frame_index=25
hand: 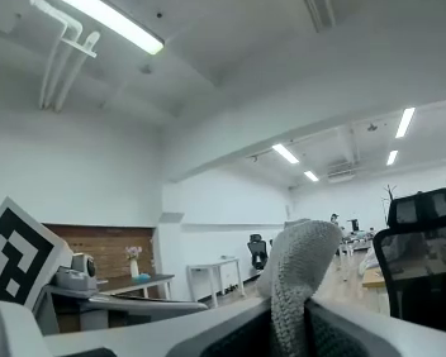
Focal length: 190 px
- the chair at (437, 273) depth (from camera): 0.4 m
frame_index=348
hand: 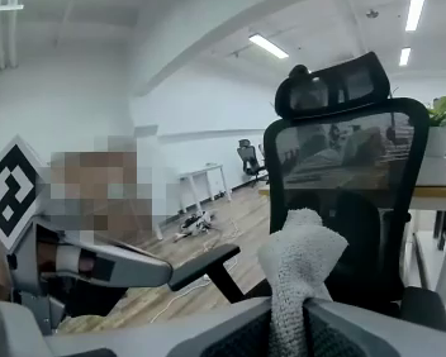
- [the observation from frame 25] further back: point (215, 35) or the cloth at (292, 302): point (215, 35)
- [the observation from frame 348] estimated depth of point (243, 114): 4.9 m
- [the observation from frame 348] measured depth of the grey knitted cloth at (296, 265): 0.1 m
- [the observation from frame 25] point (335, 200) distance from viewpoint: 5.1 m
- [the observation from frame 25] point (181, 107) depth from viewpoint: 3.2 m
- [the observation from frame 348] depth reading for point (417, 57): 2.9 m
